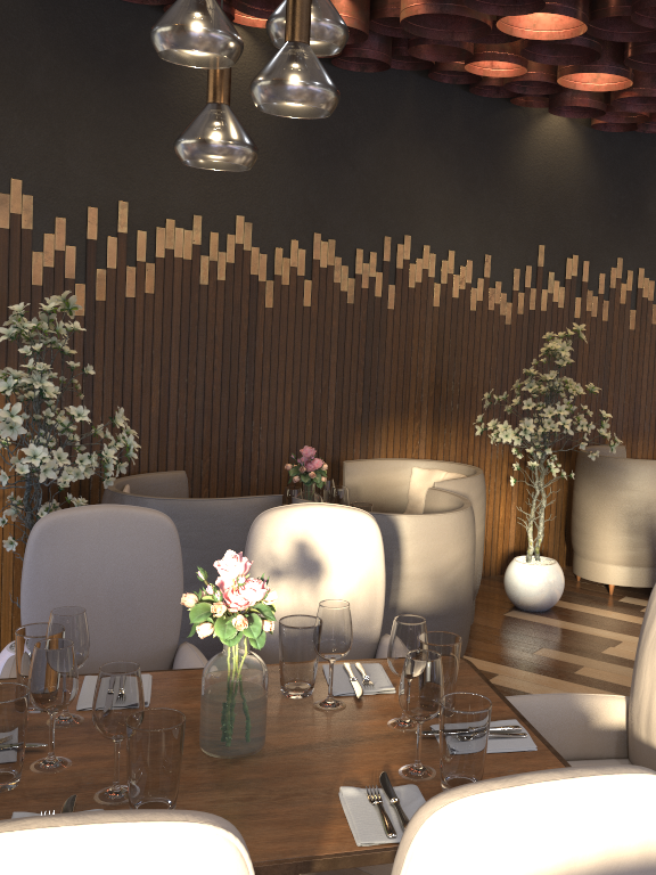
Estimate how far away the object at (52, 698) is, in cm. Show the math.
Opposite edges: (52, 636), (52, 772)
True size ≈ 26.5 cm
Size in the image = 772 - 636 = 136 px
Focal length ≈ 1010 px
Depth = focal length * true size / size in the image = 1010 * 26.5 / 136 = 196.8 cm
